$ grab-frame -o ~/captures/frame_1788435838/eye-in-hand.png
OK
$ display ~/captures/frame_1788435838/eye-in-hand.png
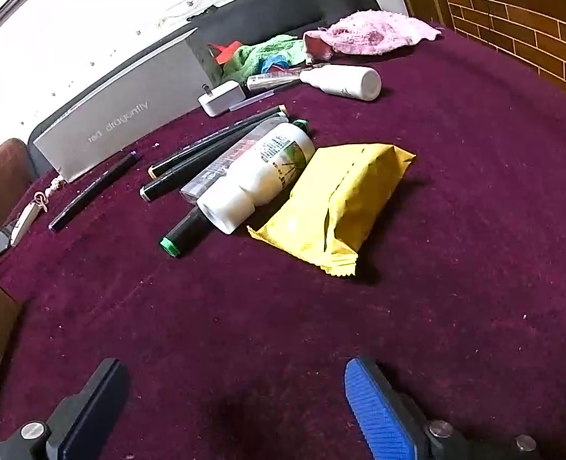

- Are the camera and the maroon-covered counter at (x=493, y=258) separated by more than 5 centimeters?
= Yep.
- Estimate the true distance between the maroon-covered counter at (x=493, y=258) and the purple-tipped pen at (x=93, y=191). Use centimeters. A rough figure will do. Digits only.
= 39
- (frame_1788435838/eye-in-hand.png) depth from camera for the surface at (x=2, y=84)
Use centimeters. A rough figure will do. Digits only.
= 120
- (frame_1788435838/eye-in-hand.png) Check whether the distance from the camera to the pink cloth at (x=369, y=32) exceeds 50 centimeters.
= Nope.
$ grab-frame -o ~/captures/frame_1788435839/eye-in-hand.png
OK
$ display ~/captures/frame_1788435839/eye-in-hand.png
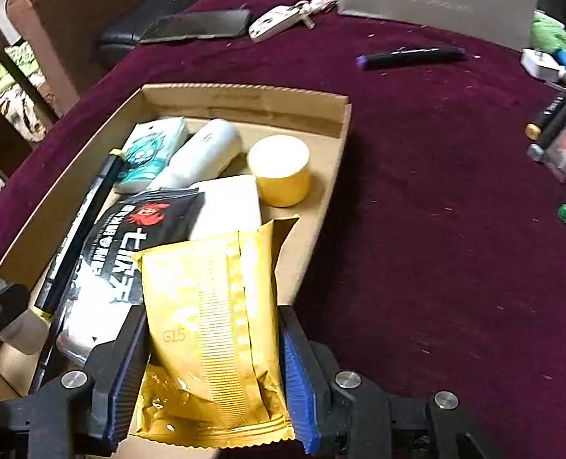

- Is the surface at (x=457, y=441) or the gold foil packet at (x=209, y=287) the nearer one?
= surface at (x=457, y=441)
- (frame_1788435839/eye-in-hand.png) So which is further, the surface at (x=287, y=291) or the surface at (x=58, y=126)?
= surface at (x=58, y=126)
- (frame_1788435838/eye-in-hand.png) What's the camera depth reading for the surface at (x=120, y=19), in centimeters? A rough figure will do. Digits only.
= 123
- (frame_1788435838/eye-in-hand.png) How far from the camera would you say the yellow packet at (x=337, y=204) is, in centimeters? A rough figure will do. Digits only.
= 14
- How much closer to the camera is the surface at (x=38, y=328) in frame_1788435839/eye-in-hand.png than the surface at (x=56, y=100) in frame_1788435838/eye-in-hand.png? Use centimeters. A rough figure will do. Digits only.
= 121
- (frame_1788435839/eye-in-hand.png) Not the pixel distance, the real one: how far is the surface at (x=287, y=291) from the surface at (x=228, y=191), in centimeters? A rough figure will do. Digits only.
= 7
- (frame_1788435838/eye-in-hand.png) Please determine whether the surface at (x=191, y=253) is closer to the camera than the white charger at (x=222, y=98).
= Yep.
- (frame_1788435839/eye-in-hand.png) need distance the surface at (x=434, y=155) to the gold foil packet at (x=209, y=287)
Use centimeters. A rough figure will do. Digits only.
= 22
